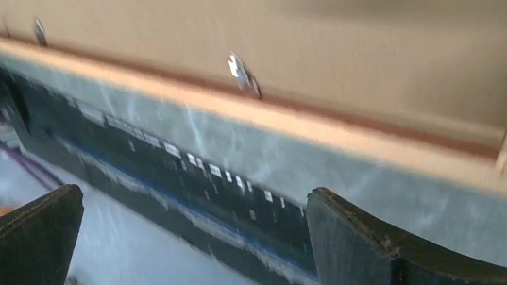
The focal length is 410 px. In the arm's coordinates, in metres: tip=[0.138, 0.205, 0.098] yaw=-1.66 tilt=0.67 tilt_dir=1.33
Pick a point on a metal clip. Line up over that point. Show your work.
Metal clip: pixel (245, 81)
Where the gripper would land: (308, 81)
Gap right in the image ≈ -0.034 m
Gap up in the image ≈ -0.014 m
Image right, in the arm's axes = (cos(yaw), sin(yaw)) = (cos(-1.66), sin(-1.66)) = (-0.089, -0.996)
Image up, in the arm's axes = (-sin(yaw), cos(yaw)) = (0.996, -0.089)
Move = gap right × image right + gap up × image up = -0.034 × (-0.089, -0.996) + (-0.014) × (0.996, -0.089) = (-0.011, 0.035) m
Goal = tip + move = (0.138, 0.205) + (-0.011, 0.035) = (0.127, 0.240) m
Distance to move = √((-0.011)² + 0.035²) = 0.037 m
Lined up already (within 0.02 m)? 0.037 ≥ 0.02, so no
